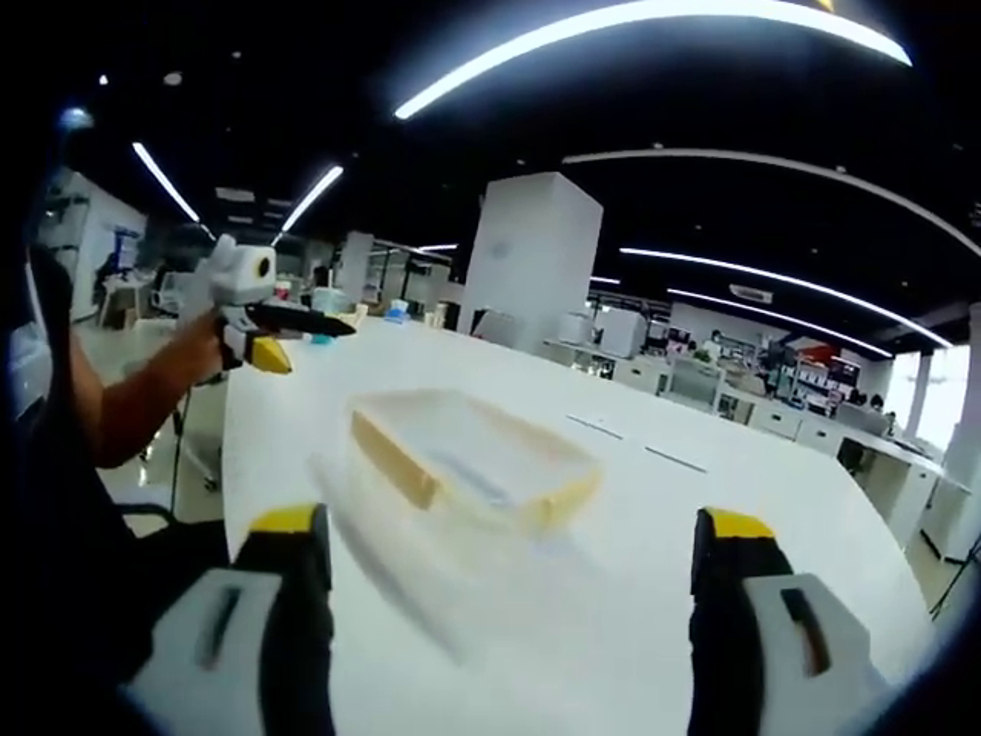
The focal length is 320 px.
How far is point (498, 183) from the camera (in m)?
3.53
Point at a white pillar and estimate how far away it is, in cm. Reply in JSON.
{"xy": [529, 272], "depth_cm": 324.2}
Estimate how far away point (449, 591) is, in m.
0.17
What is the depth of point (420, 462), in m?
0.18
